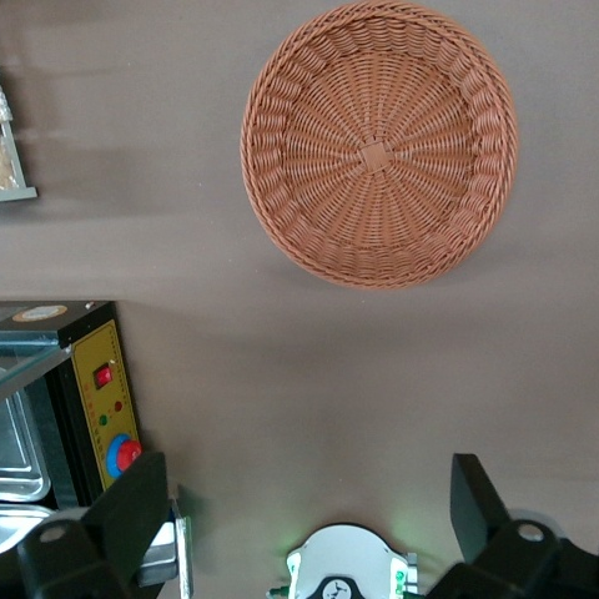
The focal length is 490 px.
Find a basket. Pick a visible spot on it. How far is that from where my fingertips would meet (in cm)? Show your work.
Where the fingertips would meet: at (313, 461), depth ≈ 16.3 cm
Basket: at (379, 136), depth ≈ 54.7 cm
Ahead = object depth − fingertip depth = 54.7 − 16.3 = 38.4 cm
Right of the fingertips ≈ 4.7 cm
Down from the fingertips ≈ -24.4 cm
Straight-line distance = √(ahead² + right² + down²) = √(38.4² + 4.7² + (-24.4)²) = 45.7 cm
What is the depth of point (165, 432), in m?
0.717
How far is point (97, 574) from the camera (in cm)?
8.7
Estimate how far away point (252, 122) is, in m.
0.516
